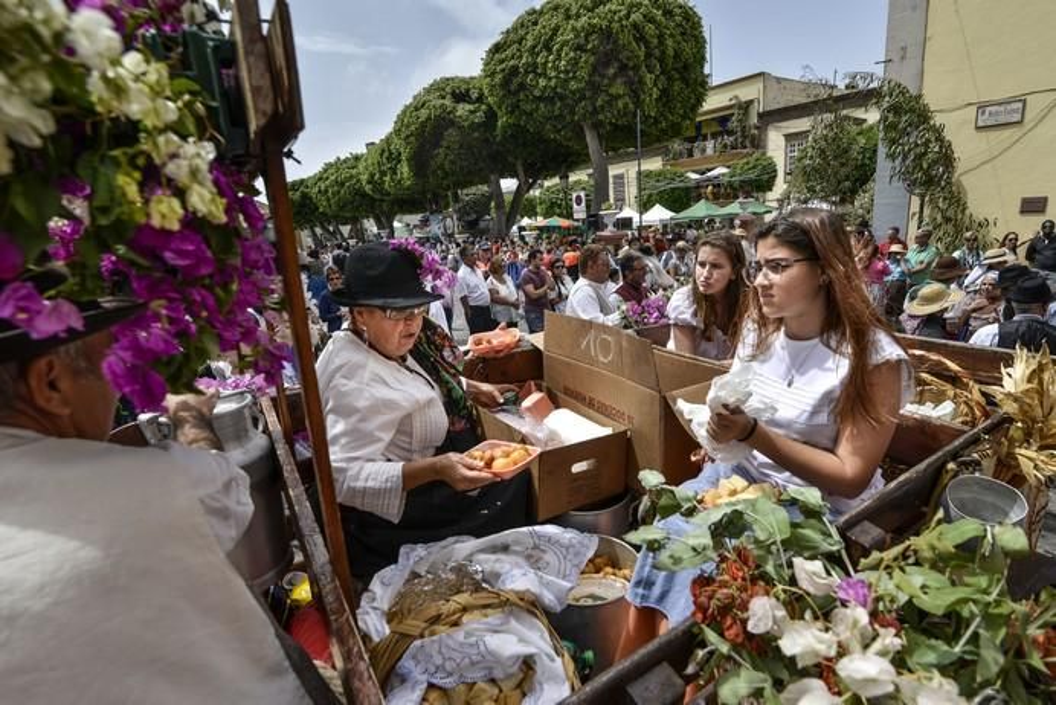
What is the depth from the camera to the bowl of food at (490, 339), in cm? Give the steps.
Opposite edges: (468, 352), (521, 334)
Real span across the view ≈ 36.9 cm
Span in pixels = √((521 - 468)² + (352 - 334)²) = 56 px
Focal length ≈ 530 px
Depth = focal length × real span / span in pixels = 530 × 36.9 / 56 = 349.2 cm
